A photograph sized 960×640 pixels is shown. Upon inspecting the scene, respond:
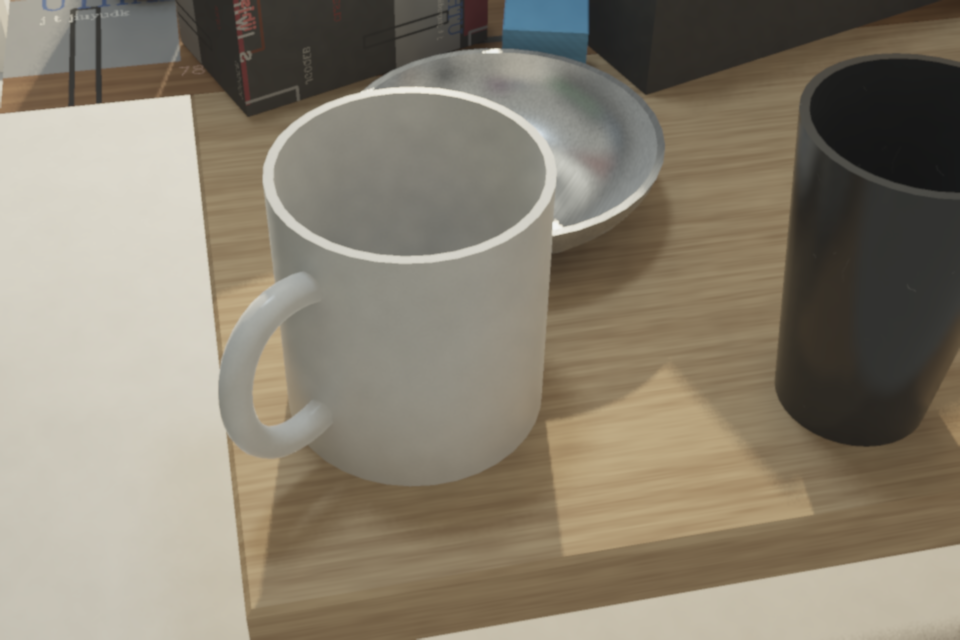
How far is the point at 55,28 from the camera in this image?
2.085ft

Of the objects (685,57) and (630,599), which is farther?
(685,57)

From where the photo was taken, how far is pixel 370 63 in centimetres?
60.3

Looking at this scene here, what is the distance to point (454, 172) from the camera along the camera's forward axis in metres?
0.451

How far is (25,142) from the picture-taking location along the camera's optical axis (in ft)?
5.306

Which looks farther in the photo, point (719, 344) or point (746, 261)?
point (746, 261)

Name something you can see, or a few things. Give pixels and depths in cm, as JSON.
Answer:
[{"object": "mug", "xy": [401, 326], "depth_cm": 38.7}]

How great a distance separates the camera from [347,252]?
37.4 cm

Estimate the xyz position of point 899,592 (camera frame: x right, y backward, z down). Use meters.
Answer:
(0.360, -1.158, 0.234)

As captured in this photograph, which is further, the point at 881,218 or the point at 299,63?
the point at 299,63

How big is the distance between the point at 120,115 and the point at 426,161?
4.260 ft

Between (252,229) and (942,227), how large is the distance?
0.267m

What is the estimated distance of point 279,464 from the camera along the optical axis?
0.441m

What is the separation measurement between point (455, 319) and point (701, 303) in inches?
5.68

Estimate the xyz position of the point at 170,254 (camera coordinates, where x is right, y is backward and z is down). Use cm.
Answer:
(-33.7, -147.0, -7.1)

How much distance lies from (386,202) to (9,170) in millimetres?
1237

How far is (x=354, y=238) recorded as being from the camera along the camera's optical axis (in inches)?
18.32

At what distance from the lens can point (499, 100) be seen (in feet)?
1.877
